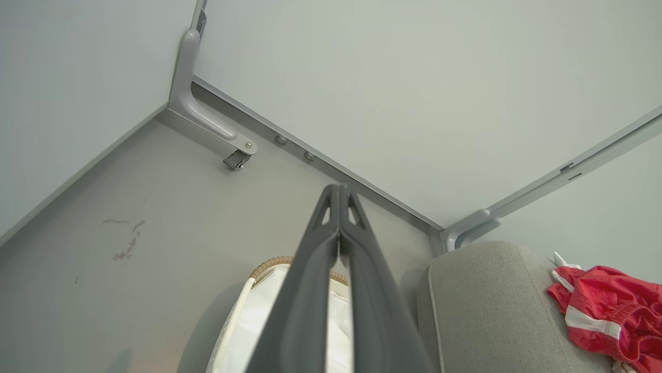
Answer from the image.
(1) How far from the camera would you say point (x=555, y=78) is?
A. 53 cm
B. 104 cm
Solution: A. 53 cm
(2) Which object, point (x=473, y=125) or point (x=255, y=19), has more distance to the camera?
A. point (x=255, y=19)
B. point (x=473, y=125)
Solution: B. point (x=473, y=125)
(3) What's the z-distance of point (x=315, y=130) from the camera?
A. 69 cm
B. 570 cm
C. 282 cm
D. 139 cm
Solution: A. 69 cm
